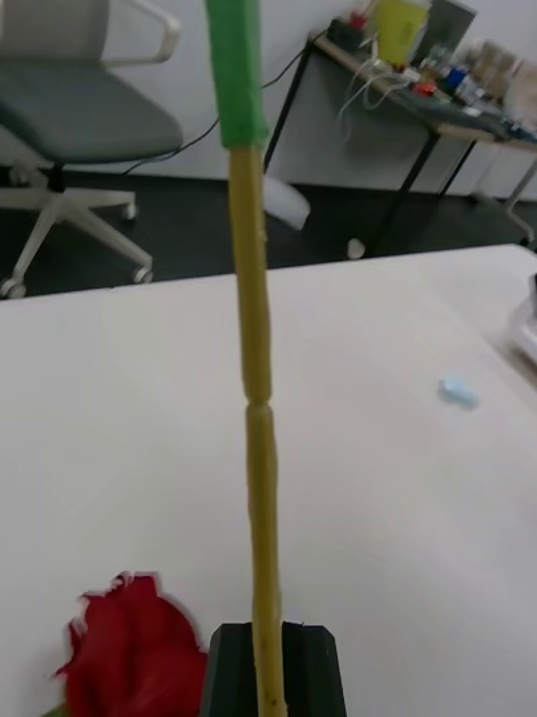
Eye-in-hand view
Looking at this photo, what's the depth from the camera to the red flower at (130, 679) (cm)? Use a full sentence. Seen from the camera, the red flower at (130, 679) lies at a depth of 21.6 cm.
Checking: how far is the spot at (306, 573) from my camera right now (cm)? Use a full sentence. In camera coordinates, the spot at (306, 573) has a depth of 34.7 cm.
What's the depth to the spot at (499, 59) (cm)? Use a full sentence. Along the camera's viewing axis, the spot at (499, 59) is 246.4 cm out.
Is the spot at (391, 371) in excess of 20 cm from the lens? Yes
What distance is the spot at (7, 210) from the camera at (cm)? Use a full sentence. The camera's distance to the spot at (7, 210) comes out to 169.7 cm.
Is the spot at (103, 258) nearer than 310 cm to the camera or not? Yes
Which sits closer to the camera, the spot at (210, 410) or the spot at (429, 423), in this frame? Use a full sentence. Between the spot at (210, 410) and the spot at (429, 423), the one more in the foreground is the spot at (210, 410).
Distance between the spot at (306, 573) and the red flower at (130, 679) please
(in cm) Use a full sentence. A straight line from the spot at (306, 573) to the red flower at (130, 679) would be 15.6 cm long.
